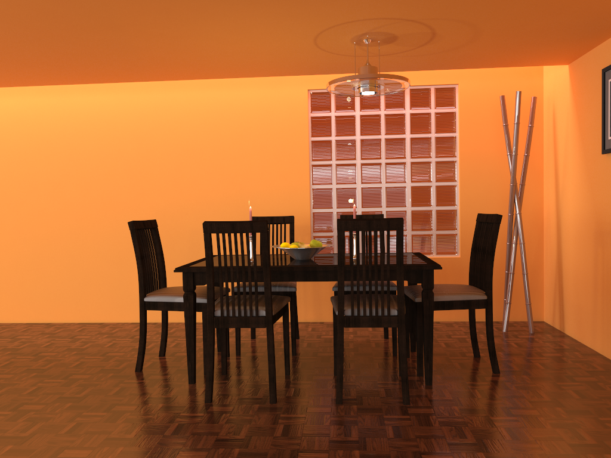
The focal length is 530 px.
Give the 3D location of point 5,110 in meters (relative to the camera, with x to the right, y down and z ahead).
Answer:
(-2.30, -0.91, 4.05)

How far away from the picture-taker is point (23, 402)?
2384 mm

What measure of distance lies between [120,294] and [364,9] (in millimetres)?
2813

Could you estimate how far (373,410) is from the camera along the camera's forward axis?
2.20m

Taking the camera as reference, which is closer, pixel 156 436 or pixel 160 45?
pixel 156 436

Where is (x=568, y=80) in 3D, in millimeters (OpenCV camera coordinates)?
(1652, -936, 3326)

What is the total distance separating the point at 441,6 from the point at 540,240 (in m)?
2.13

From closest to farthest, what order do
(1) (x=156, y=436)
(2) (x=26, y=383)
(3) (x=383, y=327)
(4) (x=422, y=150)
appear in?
1. (1) (x=156, y=436)
2. (3) (x=383, y=327)
3. (2) (x=26, y=383)
4. (4) (x=422, y=150)

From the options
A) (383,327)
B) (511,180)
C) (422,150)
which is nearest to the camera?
(383,327)

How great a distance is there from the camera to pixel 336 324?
2659 mm

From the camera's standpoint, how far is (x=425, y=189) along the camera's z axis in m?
3.86

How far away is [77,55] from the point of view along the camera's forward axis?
291 centimetres

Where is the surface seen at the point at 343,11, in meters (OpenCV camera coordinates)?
(0.17, -0.96, 2.33)

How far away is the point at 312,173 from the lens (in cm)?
391

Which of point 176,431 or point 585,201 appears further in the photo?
point 585,201

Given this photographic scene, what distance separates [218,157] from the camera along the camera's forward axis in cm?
394

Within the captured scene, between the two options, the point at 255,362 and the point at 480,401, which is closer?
the point at 480,401

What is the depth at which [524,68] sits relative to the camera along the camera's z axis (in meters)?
3.75

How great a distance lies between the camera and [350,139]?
3872 mm

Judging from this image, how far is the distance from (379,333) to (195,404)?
158 cm

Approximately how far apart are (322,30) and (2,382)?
2.38 meters

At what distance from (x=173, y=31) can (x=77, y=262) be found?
2226mm

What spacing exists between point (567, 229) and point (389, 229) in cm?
176
